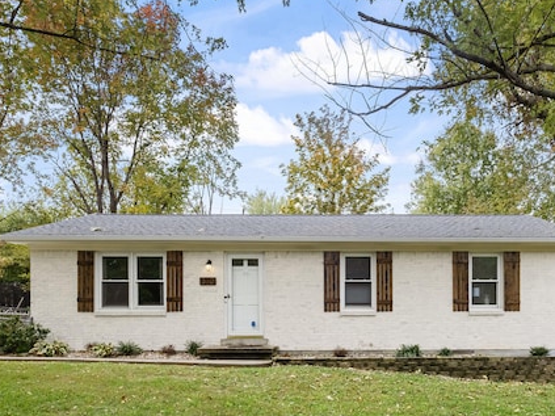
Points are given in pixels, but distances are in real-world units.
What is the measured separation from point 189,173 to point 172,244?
11.9m

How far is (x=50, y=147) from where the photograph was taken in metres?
21.4

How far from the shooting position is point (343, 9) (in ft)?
13.8

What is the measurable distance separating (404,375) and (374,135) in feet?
17.0

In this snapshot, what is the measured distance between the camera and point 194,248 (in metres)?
10.5

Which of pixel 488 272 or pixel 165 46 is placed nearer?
pixel 165 46

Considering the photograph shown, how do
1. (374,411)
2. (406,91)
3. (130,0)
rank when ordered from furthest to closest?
(130,0) > (374,411) > (406,91)

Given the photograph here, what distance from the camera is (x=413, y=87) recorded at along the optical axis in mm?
4298

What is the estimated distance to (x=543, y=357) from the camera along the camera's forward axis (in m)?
9.02

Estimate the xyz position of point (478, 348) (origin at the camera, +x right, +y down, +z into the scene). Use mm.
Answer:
(4699, 3287, 9815)

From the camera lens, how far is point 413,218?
12201 mm

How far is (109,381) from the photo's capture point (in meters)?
6.91

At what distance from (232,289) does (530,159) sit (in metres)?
12.9

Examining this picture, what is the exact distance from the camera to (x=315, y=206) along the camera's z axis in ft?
79.7

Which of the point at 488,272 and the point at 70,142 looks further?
the point at 70,142

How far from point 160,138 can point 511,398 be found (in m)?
18.9

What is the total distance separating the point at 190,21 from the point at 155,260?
19.2 feet

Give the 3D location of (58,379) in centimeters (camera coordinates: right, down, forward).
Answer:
(-337, 267, 698)

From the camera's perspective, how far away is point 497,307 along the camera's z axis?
9.88 metres

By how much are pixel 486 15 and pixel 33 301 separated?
10729mm

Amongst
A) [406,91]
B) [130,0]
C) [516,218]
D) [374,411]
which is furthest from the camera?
[516,218]

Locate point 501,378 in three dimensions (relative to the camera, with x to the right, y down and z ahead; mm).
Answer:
(4690, 3567, 8707)

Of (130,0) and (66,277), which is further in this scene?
(66,277)
